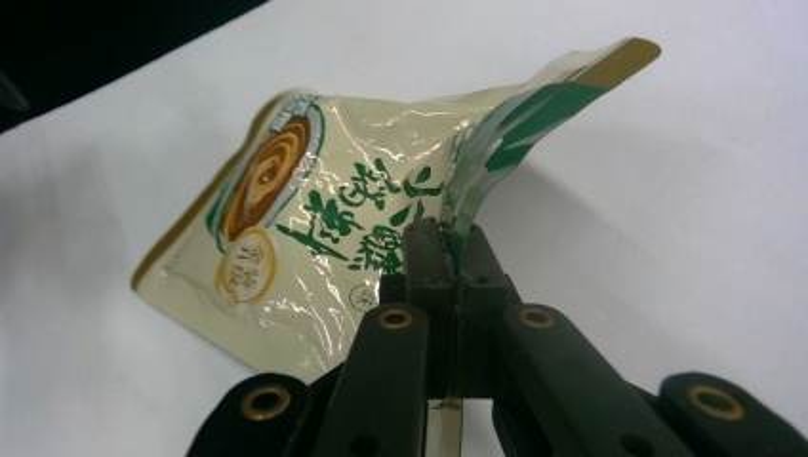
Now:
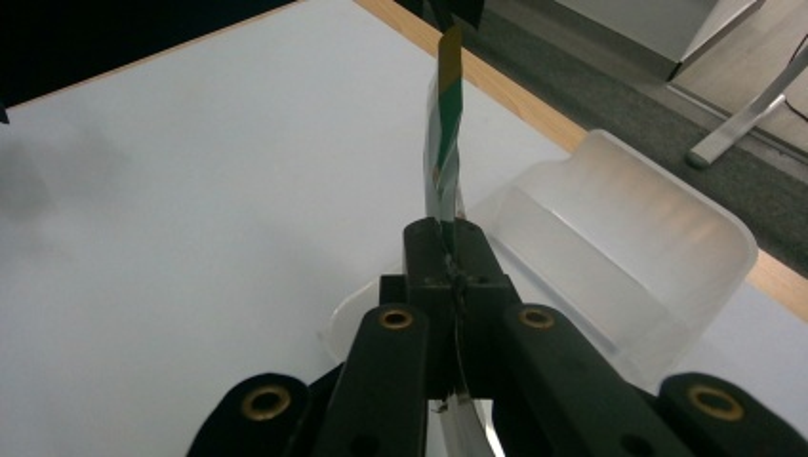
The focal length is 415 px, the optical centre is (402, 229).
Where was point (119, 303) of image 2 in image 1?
out of view
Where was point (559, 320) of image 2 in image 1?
on the gripper
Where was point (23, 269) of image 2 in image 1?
[73, 422]
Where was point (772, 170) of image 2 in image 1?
out of view
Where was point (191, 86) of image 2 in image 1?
[361, 20]
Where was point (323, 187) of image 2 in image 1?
[742, 222]
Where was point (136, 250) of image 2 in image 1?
hidden
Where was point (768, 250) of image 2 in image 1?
out of view
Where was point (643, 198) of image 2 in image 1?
out of view
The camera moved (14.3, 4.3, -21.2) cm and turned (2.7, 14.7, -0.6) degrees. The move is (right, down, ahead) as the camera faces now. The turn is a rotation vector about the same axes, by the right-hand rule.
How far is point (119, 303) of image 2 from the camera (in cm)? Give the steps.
Match in image 1: out of view, so can't triangulate
Depth: about 30.7 cm
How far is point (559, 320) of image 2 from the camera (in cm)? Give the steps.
Match in image 1: it moves with the camera, so can't triangulate
Depth: about 7.1 cm
